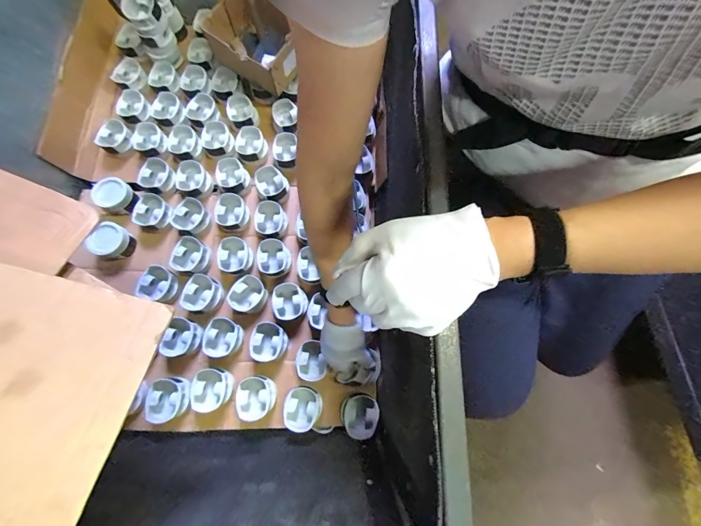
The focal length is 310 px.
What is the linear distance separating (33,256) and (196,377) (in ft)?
1.178

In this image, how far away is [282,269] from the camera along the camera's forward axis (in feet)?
2.145

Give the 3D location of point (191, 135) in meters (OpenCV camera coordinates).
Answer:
(-0.379, -0.305, 0.732)

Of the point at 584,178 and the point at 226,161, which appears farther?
the point at 226,161

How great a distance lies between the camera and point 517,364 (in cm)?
36.4

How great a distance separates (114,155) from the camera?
0.728 m

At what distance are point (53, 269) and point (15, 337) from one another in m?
0.071

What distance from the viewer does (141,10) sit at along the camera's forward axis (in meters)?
0.699

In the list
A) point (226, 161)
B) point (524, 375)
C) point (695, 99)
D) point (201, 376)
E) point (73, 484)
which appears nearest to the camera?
point (695, 99)

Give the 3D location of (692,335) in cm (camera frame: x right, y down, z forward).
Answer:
(74.2, 15.7, 66.5)

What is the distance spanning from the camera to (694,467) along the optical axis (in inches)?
31.90

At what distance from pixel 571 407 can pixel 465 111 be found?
1029 mm

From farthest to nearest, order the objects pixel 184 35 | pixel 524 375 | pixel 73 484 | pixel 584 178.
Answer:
pixel 184 35, pixel 524 375, pixel 584 178, pixel 73 484

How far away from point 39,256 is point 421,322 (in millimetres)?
380

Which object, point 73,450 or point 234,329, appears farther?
point 234,329

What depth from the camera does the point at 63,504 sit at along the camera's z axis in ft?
0.774

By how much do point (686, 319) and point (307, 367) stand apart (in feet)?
2.759

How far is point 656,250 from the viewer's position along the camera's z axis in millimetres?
216

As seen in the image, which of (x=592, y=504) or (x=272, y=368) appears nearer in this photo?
(x=272, y=368)

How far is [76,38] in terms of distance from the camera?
2.383 ft

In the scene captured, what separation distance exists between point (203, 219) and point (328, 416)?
499mm

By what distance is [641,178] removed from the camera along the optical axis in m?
0.300

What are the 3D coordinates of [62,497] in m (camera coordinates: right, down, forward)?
(-0.223, 0.182, 0.237)
